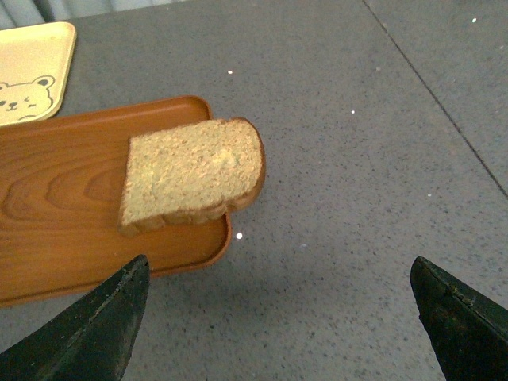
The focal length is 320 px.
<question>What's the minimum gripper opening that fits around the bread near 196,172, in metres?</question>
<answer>about 0.139 metres</answer>
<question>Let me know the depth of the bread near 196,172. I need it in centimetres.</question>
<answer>about 30.4 centimetres</answer>
